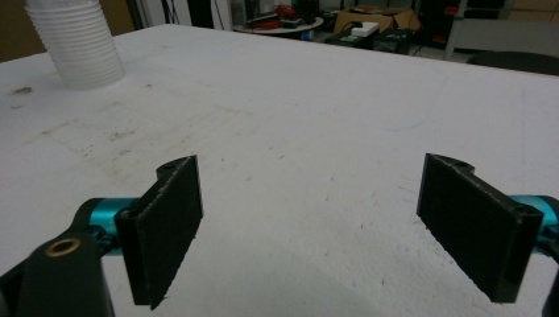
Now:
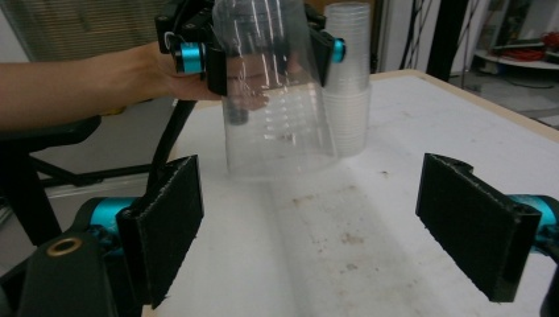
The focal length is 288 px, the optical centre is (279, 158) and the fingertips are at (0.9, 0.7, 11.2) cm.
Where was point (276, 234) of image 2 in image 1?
[23, 164]
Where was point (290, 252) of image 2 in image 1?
[47, 169]
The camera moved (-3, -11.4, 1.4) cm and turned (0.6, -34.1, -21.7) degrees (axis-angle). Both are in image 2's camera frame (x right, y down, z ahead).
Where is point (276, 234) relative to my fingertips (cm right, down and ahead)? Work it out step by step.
Match in image 1: (23, 164)
Lens distortion: small
Without the rotation = (23, 164) rotated by (-0.6, 34.1, 21.7) degrees = (249, 121)
Shift in y = 121 − 234 = -113 px
Pixels from centre = 121 − 158 = -37 px
Depth = (focal length × move down − pixels from centre × move ahead) ÷ shift = (288 × (-11.4) − (-37) × 1.4) ÷ (-113) = (-3283.2 − (-51.8)) ÷ (-113) = -3231.4 ÷ (-113) = 28.6 cm
Right of the camera = (x − centre x) × depth ÷ focal length = (276 − 279) × 28.6 ÷ 288 = -0.3 cm
Down from the camera = (y − centre y) × depth ÷ focal length = (234 − 158) × 28.6 ÷ 288 = 7.5 cm
Offset = (right, down, depth) − fingertips = (-0.3, 7.5, 28.6) − (0.9, 0.7, 11.2) = (-1.2, 6.8, 17.4) cm
Is that point where the fingertips would close? no
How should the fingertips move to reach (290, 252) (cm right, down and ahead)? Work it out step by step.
Match in image 1: (47, 169)
Lens distortion: small
Without the rotation = (47, 169) rotated by (-0.6, 34.1, 21.7) degrees = (261, 130)
Shift in y = 130 − 252 = -122 px
Pixels from centre = 130 − 158 = -28 px
Depth = (focal length × move down − pixels from centre × move ahead) ÷ shift = (288 × (-11.4) − (-28) × 1.4) ÷ (-122) = (-3283.2 − (-39.2)) ÷ (-122) = -3244 ÷ (-122) = 26.6 cm
Right of the camera = (x − centre x) × depth ÷ focal length = (290 − 279) × 26.6 ÷ 288 = 1.0 cm
Down from the camera = (y − centre y) × depth ÷ focal length = (252 − 158) × 26.6 ÷ 288 = 8.7 cm
Offset = (right, down, depth) − fingertips = (1.0, 8.7, 26.6) − (0.9, 0.7, 11.2) = (0.1, 8.0, 15.4) cm
Is that point where the fingertips would close? no
